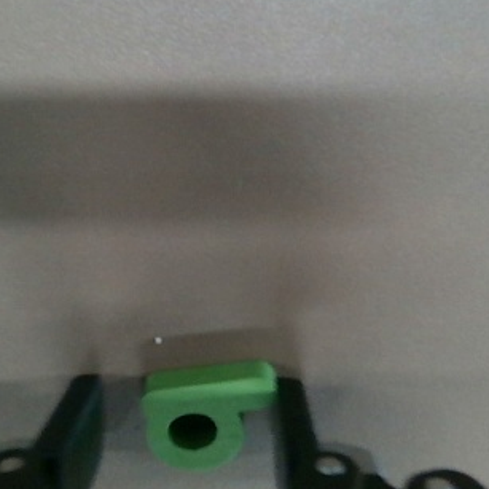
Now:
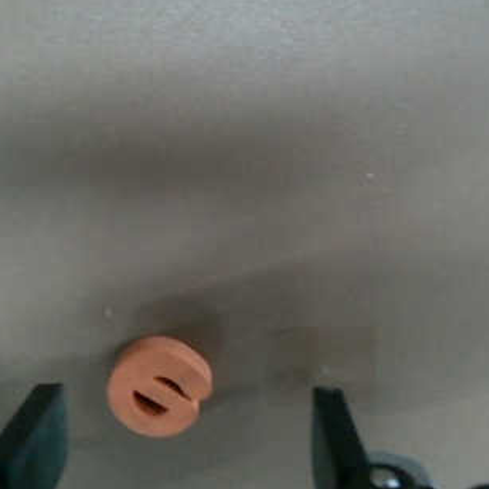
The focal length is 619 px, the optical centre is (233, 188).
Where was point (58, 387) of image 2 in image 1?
on the gripper
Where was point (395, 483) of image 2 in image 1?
on the gripper
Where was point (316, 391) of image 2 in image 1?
on the gripper
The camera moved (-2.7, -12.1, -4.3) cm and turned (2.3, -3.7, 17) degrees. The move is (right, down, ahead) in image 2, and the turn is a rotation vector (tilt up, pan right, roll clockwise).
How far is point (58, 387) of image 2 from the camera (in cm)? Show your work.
In image 1: it moves with the camera, so can't triangulate
Depth by eye ≈ 15.2 cm
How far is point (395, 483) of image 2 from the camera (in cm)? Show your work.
In image 1: it moves with the camera, so can't triangulate
Depth by eye ≈ 11.0 cm
